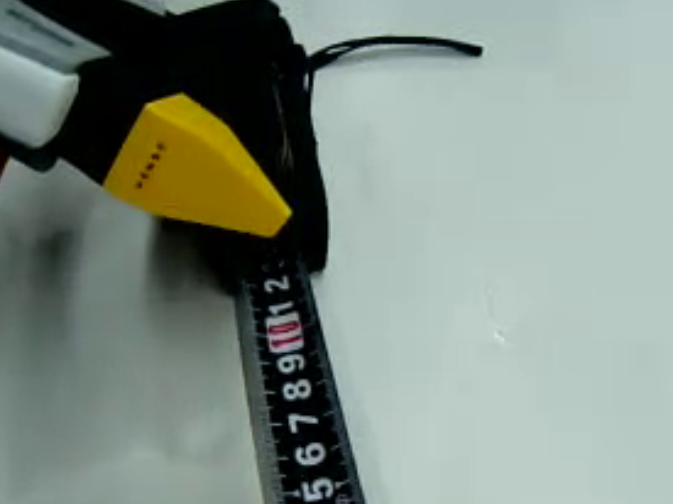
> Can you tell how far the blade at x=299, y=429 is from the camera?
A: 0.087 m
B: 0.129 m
B
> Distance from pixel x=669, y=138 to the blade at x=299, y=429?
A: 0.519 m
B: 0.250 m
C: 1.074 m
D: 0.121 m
B
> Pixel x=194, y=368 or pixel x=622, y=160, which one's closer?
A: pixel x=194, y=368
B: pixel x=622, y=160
A
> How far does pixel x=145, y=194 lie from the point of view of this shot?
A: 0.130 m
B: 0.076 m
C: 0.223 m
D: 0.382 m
A
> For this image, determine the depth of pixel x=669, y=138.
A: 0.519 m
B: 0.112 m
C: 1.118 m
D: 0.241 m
D
